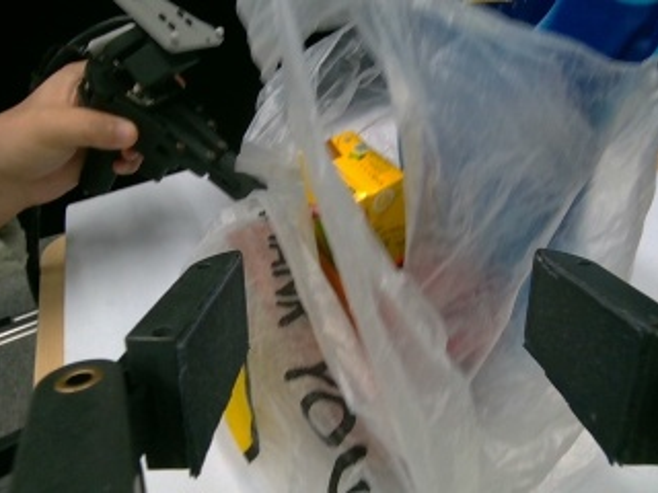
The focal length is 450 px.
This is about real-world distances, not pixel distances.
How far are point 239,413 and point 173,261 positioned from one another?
0.170m

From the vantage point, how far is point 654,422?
2.62 inches

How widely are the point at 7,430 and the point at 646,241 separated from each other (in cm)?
125.9

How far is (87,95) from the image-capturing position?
0.984ft

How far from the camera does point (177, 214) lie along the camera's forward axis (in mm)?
419

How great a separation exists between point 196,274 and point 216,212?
335mm

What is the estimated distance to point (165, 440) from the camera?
0.229 feet

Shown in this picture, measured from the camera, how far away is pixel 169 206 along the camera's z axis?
42.9cm

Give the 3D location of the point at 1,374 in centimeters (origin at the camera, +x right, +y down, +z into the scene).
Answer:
(-81.3, 32.0, 114.0)

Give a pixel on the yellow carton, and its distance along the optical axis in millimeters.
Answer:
[373, 185], 242 millimeters

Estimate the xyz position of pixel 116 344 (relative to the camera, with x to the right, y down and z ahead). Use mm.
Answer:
(-150, 69, 322)

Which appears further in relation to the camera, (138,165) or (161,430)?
(138,165)

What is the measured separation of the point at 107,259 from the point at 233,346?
0.339 metres

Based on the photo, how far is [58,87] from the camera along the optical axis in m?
0.307

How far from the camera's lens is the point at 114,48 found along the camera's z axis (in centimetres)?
28.7

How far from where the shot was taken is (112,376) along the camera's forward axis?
0.065 m

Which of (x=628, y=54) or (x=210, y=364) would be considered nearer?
(x=210, y=364)

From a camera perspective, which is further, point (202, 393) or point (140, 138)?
point (140, 138)
